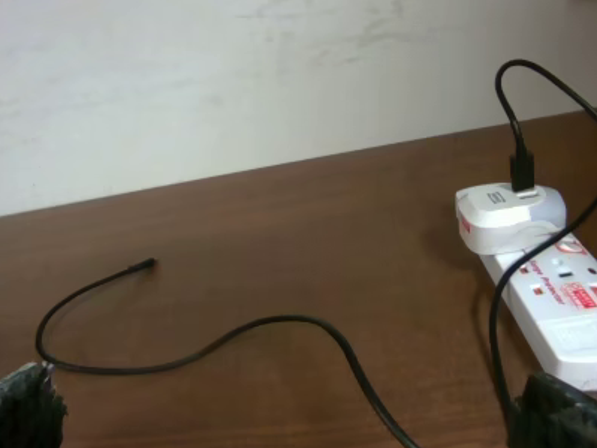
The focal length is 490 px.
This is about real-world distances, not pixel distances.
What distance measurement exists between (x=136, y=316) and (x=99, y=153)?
28.9 cm

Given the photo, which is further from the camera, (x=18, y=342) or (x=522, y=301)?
(x=18, y=342)

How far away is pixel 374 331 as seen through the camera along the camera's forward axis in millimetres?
344

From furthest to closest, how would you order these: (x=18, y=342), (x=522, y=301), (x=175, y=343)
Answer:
1. (x=18, y=342)
2. (x=175, y=343)
3. (x=522, y=301)

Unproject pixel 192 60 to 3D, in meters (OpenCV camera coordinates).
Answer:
(-0.124, -0.190, 0.558)

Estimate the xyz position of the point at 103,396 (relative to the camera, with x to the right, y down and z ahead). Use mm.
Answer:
(-136, 120, 338)

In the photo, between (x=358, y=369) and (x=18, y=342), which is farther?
(x=18, y=342)

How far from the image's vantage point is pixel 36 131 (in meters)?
0.59

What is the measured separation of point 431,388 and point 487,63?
42.3 centimetres

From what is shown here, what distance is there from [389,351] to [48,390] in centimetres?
26.4

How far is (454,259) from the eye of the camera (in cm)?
39.6

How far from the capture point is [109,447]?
0.30 metres

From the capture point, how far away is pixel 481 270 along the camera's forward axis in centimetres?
37.9

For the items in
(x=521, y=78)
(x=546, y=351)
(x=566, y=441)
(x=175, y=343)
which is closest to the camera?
(x=566, y=441)

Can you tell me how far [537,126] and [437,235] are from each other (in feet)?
0.85

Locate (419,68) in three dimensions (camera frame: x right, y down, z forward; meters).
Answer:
(0.143, -0.184, 0.571)

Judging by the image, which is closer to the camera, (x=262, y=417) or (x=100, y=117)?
(x=262, y=417)

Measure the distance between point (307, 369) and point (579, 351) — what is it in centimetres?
16.2

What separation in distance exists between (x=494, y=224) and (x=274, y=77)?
33.2cm

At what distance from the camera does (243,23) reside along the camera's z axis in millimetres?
539

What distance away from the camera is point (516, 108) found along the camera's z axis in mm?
600

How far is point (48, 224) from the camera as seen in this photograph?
1.973 ft

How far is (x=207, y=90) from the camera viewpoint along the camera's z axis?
57.6 cm
